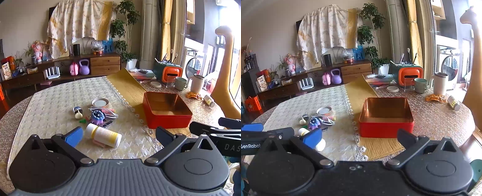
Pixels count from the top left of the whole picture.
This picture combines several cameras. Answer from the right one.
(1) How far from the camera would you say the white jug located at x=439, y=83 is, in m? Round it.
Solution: 0.55
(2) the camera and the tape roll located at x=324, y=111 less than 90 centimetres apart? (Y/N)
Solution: Y
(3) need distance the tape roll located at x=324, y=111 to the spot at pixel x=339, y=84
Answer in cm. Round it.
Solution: 148
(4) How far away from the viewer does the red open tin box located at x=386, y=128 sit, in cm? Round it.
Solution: 36
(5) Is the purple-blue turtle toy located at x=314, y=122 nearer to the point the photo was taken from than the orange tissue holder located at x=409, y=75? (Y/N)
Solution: Y
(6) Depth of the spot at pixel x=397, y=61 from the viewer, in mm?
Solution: 1881
